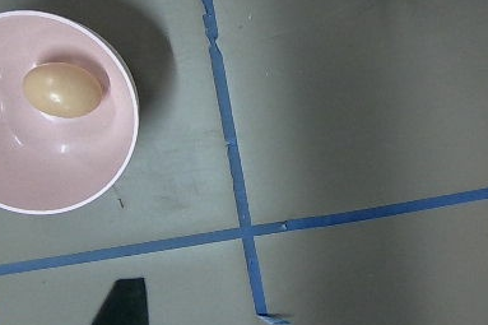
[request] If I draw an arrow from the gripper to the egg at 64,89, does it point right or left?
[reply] left
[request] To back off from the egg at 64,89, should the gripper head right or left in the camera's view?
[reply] right
